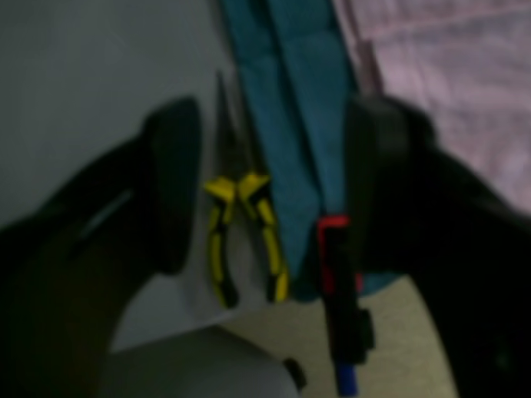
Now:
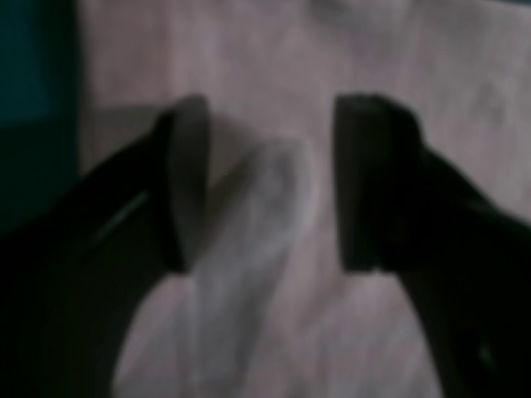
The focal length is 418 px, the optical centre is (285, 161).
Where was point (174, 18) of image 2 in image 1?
out of view
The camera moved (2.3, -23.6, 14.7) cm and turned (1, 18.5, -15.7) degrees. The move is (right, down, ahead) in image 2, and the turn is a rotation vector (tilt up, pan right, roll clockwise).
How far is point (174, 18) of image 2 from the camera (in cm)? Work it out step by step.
In image 1: out of view, so can't triangulate
Estimated depth ≈ 11.9 cm
